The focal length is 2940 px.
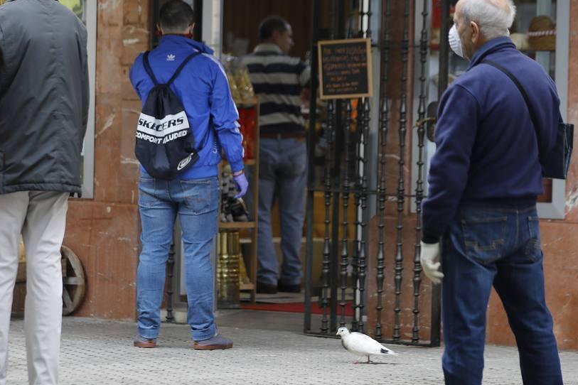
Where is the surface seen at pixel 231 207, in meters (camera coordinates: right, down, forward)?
(-0.42, 0.11, 21.25)

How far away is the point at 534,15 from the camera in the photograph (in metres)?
17.5

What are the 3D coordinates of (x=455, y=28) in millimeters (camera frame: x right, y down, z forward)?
(637, -630, 11271)

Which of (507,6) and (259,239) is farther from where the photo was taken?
(259,239)

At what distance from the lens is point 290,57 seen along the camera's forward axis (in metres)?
22.9

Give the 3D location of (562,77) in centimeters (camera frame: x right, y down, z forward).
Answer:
(160, -68, 1727)

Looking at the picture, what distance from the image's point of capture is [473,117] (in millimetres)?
10438

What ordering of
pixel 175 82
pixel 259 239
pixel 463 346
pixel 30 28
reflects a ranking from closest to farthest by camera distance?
pixel 463 346, pixel 30 28, pixel 175 82, pixel 259 239

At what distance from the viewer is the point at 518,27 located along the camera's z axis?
17.6 meters

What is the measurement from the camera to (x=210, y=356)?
1627 centimetres

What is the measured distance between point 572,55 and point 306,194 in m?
6.82

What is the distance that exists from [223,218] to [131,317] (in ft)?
7.89

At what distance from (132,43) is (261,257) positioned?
4.31m

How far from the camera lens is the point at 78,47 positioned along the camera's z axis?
13.0 metres

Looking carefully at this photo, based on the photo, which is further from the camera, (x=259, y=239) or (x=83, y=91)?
(x=259, y=239)

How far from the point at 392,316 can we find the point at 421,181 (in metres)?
1.07

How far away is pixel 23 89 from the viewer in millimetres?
12476

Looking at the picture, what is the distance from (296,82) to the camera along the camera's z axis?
2289 cm

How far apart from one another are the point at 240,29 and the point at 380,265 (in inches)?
543

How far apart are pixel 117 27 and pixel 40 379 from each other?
6.72 metres

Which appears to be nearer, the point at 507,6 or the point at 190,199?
the point at 507,6

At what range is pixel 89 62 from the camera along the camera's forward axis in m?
19.1

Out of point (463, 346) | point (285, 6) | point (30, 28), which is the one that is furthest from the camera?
point (285, 6)
